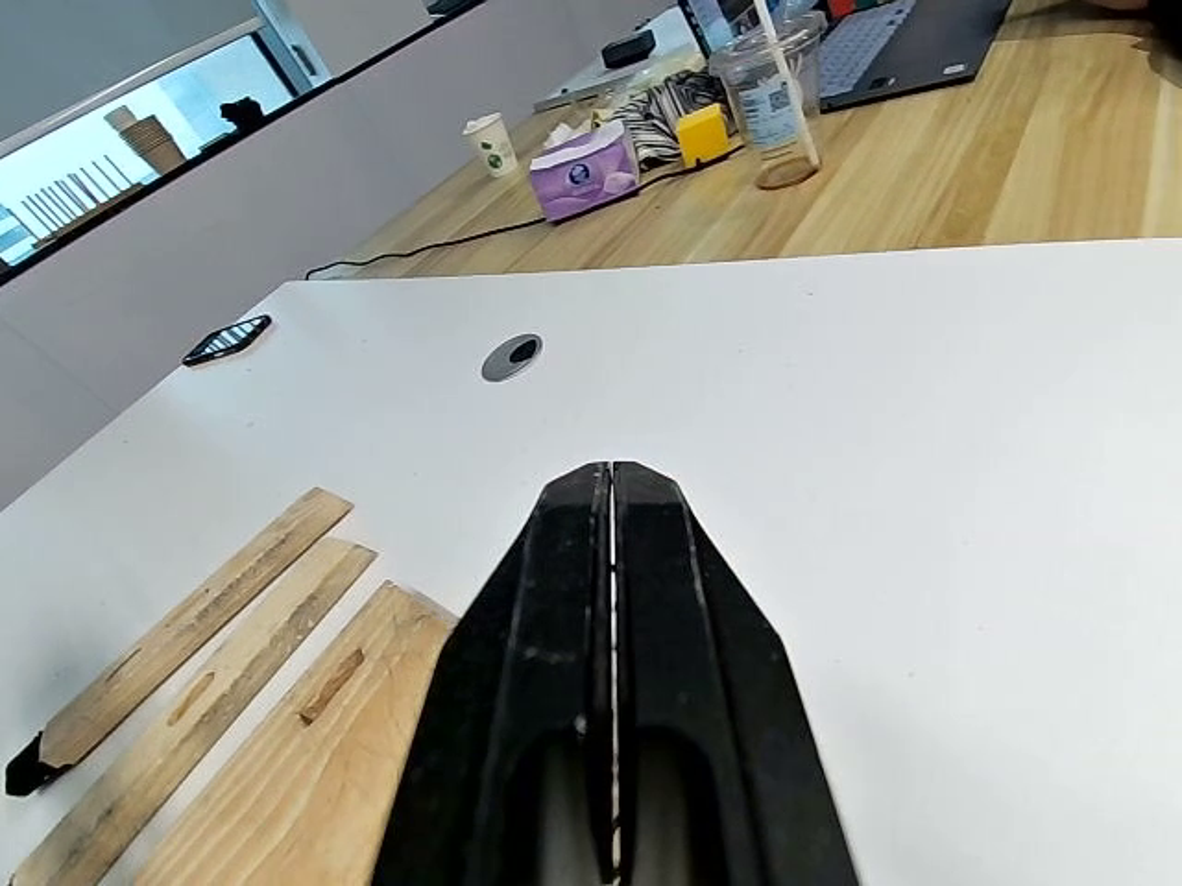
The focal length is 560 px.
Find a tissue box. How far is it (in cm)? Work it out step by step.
Pixel: (584, 174)
Opposite edges: (537, 193), (634, 151)
Size in pixels = √((634 - 537)² + (193 - 151)²) = 106 px
Actual size ≈ 12.3 cm
Depth = focal length · actual size / size in pixels = 560 · 12.3 / 106 = 65.0 cm
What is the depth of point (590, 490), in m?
0.081
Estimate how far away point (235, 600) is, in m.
0.399
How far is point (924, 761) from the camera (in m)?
0.185
